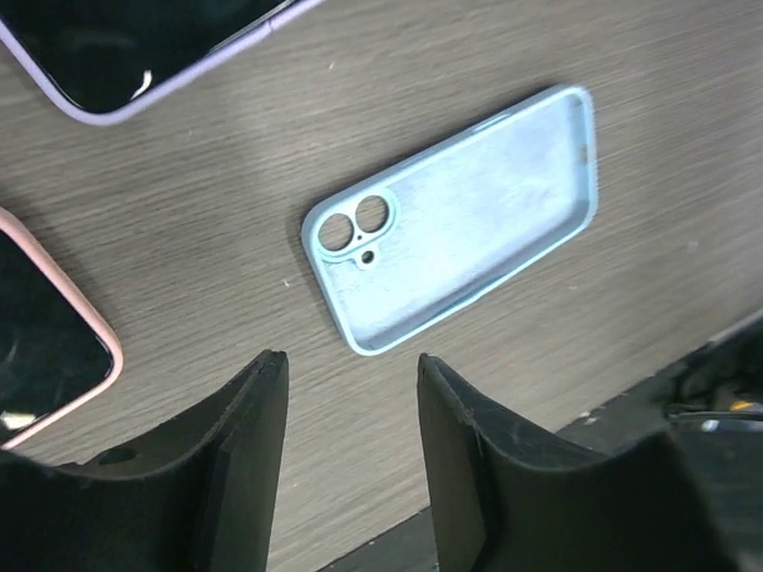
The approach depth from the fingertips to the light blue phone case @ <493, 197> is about 0.106 m.
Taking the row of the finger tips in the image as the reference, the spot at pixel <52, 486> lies below it.
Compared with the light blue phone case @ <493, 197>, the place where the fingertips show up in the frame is lower.
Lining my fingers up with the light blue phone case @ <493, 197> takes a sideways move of 0.067 m right.
